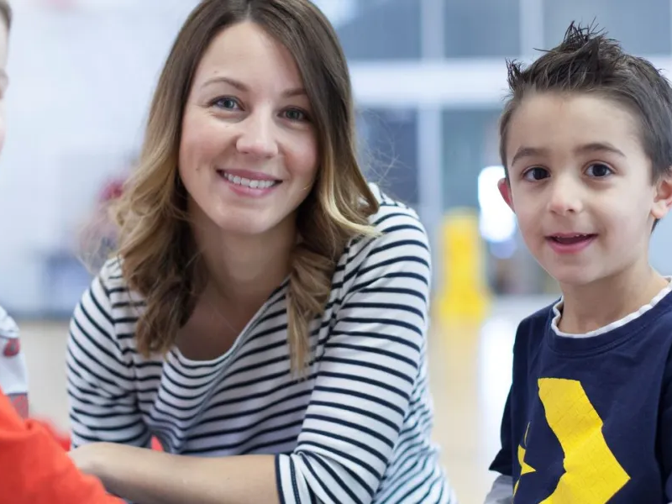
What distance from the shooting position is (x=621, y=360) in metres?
1.31

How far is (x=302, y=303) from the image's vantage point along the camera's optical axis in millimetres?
1662

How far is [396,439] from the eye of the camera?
1.64 metres

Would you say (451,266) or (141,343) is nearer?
(141,343)

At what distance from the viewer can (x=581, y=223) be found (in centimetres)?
131

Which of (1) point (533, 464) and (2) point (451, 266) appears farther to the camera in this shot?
(2) point (451, 266)

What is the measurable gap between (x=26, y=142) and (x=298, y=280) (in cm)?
962

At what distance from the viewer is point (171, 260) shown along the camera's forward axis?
177 cm

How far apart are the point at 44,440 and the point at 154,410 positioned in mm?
680

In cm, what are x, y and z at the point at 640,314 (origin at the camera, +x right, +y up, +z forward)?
(41, -8, 132)

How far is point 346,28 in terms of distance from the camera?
1160cm

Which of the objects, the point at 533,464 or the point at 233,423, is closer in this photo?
the point at 533,464

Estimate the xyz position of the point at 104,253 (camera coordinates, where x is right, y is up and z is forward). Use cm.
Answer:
(-53, 0, 218)

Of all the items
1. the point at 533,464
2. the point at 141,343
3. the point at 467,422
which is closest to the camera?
the point at 533,464

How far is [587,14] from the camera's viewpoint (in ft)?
37.4

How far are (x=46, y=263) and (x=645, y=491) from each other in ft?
33.5

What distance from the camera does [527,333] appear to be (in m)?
1.57

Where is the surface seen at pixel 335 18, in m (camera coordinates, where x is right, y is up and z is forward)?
(-0.01, 2.78, 11.48)

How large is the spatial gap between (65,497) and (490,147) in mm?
11029

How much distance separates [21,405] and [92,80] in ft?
32.6

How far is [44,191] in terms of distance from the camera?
34.9 ft

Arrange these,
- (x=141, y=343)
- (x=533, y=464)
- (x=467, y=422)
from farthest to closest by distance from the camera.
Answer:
1. (x=467, y=422)
2. (x=141, y=343)
3. (x=533, y=464)

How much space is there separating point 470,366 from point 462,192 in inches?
225
